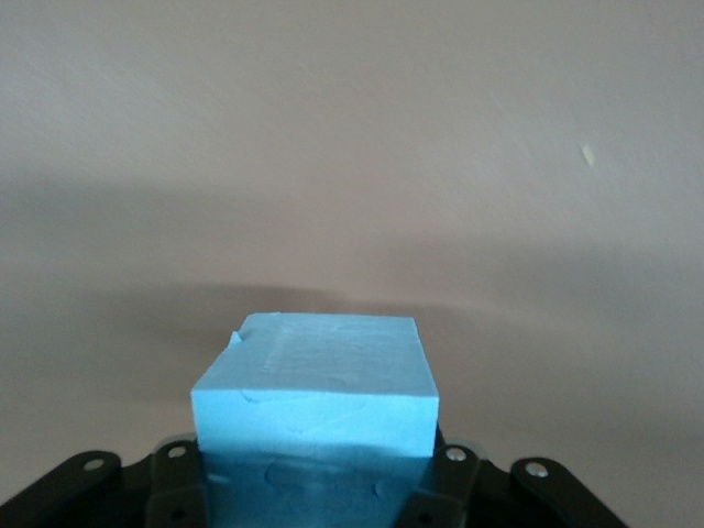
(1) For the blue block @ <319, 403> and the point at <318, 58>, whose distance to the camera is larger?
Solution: the point at <318, 58>
